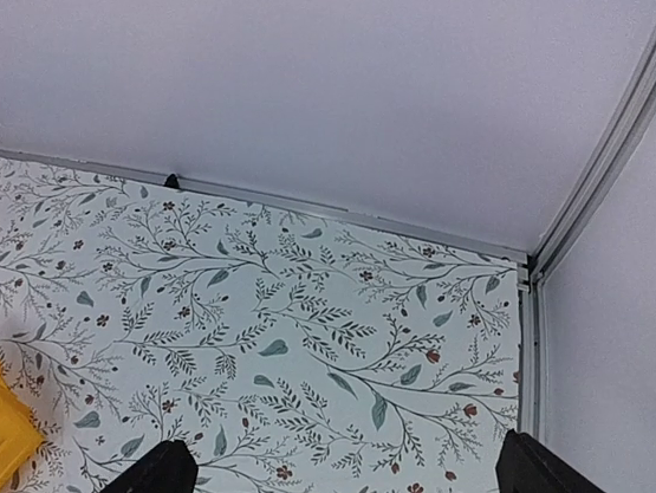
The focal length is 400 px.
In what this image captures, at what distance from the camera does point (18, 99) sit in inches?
21.58

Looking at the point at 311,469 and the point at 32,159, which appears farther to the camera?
the point at 32,159

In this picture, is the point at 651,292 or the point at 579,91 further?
the point at 579,91

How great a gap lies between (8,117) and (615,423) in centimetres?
102.3

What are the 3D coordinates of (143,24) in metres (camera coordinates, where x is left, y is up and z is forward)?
(0.228, 0.274, 0.411)

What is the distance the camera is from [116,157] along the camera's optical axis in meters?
0.607

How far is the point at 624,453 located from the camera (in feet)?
0.814

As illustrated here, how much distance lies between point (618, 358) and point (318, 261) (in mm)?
359

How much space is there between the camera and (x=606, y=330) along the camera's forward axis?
1.110 feet

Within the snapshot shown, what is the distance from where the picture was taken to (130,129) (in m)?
0.551

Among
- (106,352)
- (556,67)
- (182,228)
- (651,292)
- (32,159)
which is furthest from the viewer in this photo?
(32,159)

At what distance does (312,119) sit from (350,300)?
220 millimetres

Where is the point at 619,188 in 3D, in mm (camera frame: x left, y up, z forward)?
(-324, 67, 364)

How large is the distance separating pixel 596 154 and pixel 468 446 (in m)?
0.355

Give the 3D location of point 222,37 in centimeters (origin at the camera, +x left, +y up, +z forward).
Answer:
(12.1, 23.9, 40.9)

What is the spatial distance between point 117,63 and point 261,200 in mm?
287

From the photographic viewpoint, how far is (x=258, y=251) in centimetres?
50.6

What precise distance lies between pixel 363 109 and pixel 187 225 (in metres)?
0.278

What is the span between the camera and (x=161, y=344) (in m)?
0.418

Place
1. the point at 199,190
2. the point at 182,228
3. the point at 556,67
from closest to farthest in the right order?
1. the point at 556,67
2. the point at 182,228
3. the point at 199,190

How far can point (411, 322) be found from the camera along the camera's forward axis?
0.450 m

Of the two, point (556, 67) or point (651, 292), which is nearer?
point (651, 292)

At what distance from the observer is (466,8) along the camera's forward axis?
32.3cm
